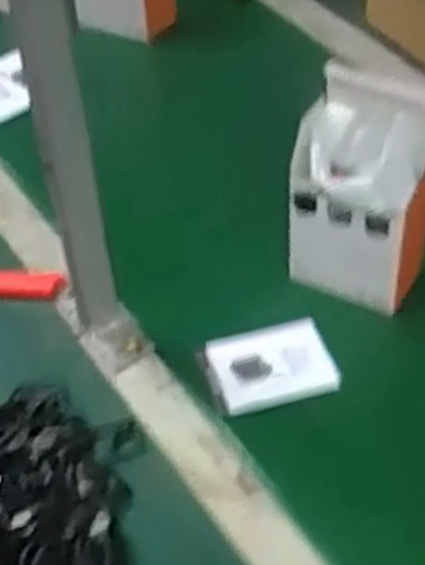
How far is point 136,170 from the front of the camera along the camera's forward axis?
1782mm

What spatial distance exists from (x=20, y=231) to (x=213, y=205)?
3.369 feet

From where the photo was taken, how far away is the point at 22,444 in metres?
0.662

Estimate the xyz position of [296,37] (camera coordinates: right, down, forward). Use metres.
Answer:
(0.126, -0.362, 1.437)

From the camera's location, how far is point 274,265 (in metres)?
2.009

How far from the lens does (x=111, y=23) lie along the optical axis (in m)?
1.181

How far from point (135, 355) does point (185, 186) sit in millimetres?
1113

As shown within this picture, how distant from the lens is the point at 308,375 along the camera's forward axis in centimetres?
73.0

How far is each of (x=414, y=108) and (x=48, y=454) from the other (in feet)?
1.198

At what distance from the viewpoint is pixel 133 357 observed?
0.747 m

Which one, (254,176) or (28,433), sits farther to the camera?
(254,176)

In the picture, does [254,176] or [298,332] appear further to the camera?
[254,176]

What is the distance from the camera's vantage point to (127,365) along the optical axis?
74.4 cm

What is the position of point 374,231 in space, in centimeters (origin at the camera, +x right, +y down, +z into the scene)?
(12.6, -3.9, 73.1)

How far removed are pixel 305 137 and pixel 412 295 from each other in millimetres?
183

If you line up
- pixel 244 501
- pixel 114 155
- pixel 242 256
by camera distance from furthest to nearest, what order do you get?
pixel 242 256 > pixel 114 155 > pixel 244 501

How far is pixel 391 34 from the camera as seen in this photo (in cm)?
113.4

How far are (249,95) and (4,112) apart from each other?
2.095 feet

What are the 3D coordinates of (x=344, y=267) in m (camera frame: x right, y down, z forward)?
(0.109, -0.012, 0.775)

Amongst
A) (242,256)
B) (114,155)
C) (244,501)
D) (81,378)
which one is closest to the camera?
(244,501)

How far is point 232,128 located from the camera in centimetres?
170.8

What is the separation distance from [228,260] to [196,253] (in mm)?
72

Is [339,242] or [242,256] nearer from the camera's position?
[339,242]
